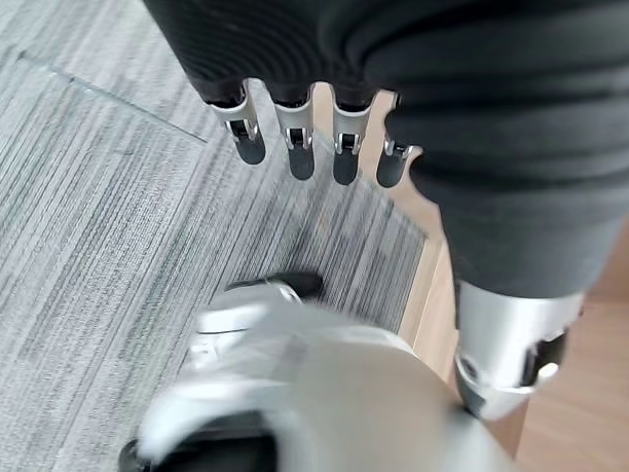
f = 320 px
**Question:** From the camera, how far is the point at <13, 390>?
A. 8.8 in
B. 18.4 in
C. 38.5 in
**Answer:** B

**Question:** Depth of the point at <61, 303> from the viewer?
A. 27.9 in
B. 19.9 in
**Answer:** B

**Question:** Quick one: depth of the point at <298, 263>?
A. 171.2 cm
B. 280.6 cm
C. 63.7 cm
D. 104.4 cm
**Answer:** C

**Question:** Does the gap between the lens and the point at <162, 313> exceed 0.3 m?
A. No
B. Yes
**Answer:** B

